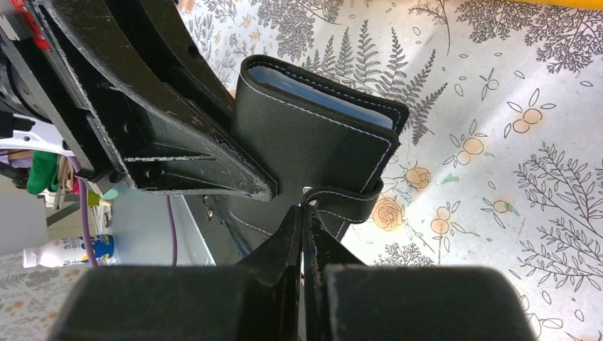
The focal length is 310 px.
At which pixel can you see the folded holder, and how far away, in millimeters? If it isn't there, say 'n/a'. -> column 313, row 138, 131 mm
